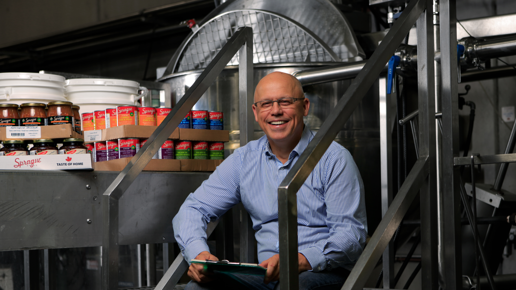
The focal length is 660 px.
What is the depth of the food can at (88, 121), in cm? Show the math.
Edges: (87, 112), (87, 130)
Real span ≈ 6.5 cm
Span in pixels = 130 − 112 = 18 px
Depth = focal length × real span / span in pixels = 660 × 6.5 / 18 = 238.3 cm
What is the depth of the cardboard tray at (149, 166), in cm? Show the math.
Edges: (92, 163), (180, 164)
Real span ≈ 30.2 cm
Span in pixels = √((180 − 92)² + (164 − 163)²) = 88 px
Depth = focal length × real span / span in pixels = 660 × 30.2 / 88 = 226.5 cm
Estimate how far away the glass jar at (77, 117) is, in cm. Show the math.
Edges: (75, 105), (79, 133)
Real span ≈ 10.2 cm
Span in pixels = √((79 − 75)² + (133 − 105)²) = 28 px
Depth = focal length × real span / span in pixels = 660 × 10.2 / 28 = 240.4 cm
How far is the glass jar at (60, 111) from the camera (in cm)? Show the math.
Edges: (47, 113), (73, 113)
Real span ≈ 8.7 cm
Span in pixels = 73 − 47 = 26 px
Depth = focal length × real span / span in pixels = 660 × 8.7 / 26 = 220.8 cm
